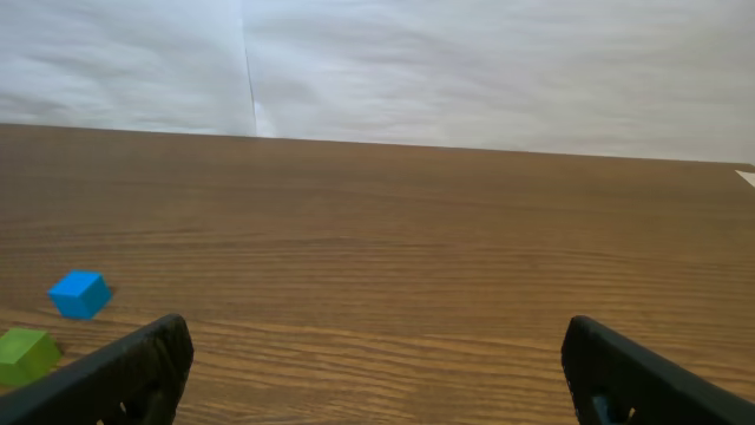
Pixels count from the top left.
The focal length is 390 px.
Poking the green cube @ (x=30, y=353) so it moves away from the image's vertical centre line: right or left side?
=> Right.
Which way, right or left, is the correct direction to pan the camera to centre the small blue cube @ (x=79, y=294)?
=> Left.
